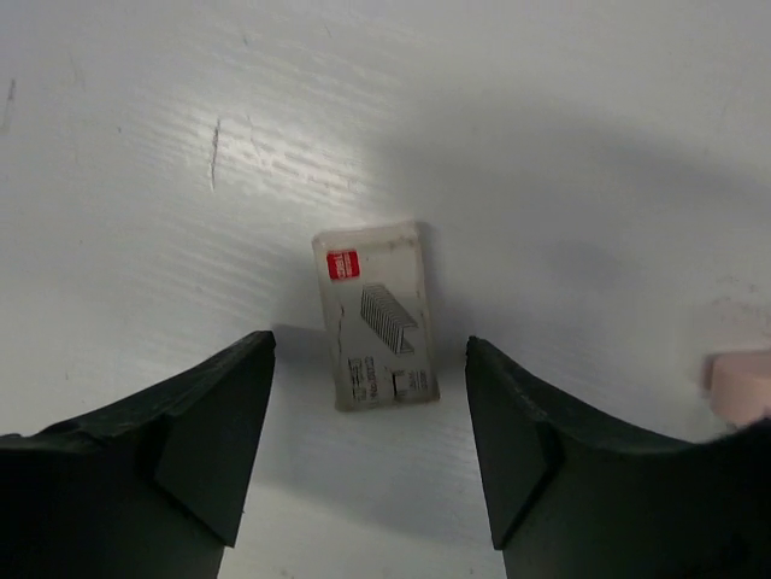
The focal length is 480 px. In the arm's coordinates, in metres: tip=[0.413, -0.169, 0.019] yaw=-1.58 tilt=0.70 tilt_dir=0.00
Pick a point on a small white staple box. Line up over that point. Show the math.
Small white staple box: pixel (370, 268)
Where the gripper would land: (366, 346)
Error right in the image ≈ 0.002 m
Error up in the image ≈ 0.026 m
Image right, in the arm's axes = (cos(yaw), sin(yaw)) = (cos(-1.58), sin(-1.58)) = (-0.009, -1.000)
Image up, in the arm's axes = (-sin(yaw), cos(yaw)) = (1.000, -0.009)
Move = error right × image right + error up × image up = 0.002 × (-0.009, -1.000) + 0.026 × (1.000, -0.009) = (0.026, -0.002) m
New position = tip + move = (0.413, -0.169) + (0.026, -0.002) = (0.439, -0.171) m
Length of the move = √(0.026² + (-0.002)²) = 0.026 m
Lined up before moving (within 0.02 m)? 0.026 ≥ 0.02, so no
